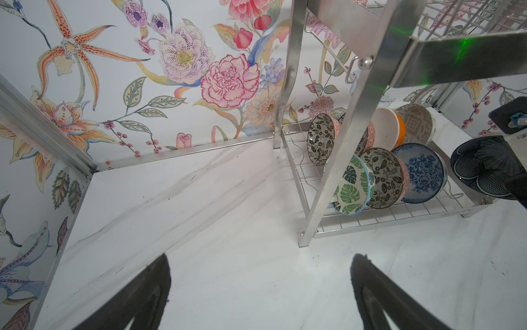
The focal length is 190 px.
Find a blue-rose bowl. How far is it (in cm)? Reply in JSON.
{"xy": [422, 177], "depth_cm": 39.7}
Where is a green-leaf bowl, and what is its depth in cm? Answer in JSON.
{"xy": [353, 184], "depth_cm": 37.0}
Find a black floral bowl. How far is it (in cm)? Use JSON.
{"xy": [383, 177], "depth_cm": 36.1}
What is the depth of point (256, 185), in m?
0.469
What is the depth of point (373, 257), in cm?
36.7
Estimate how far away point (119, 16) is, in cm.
34.2
